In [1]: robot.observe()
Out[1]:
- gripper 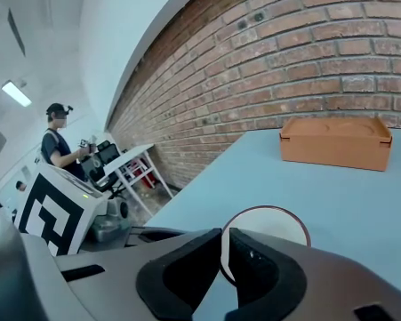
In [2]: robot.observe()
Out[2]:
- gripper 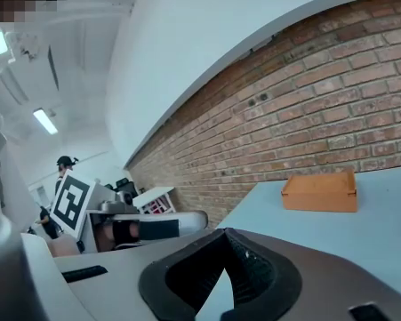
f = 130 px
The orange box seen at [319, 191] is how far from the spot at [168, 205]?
64.0 inches
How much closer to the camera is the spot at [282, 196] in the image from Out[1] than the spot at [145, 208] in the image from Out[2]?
52.3 inches
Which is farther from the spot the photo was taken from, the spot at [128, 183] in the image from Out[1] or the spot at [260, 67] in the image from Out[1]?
the spot at [128, 183] in the image from Out[1]
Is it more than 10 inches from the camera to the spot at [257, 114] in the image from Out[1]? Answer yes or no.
yes
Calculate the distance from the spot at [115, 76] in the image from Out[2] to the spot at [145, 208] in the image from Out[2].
78.8 inches
